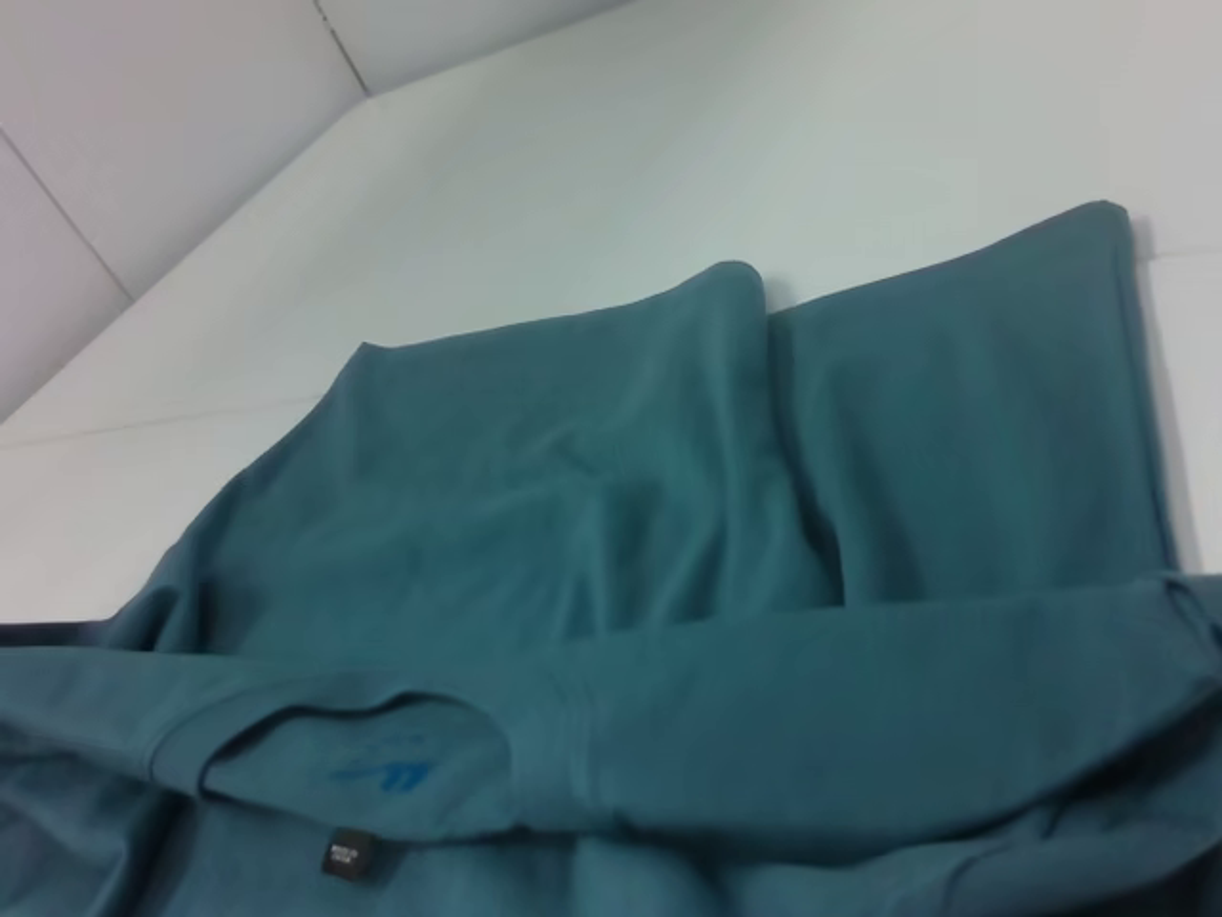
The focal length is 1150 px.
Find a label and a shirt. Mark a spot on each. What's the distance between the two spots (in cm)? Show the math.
Label: at (346, 856), depth: about 36.9 cm
Shirt: at (631, 554), depth: about 43.0 cm
Difference in the image plane: about 12.8 cm
Depth difference = 43.0 - 36.9 = 6.1 cm
Straight-line distance = sqrt(difference in the image plane^2 + depth difference^2) = sqrt(12.8^2 + 6.1^2) = 14.2 cm
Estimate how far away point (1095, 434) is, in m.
0.375
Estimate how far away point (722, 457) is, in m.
0.445
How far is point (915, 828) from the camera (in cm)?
28.8
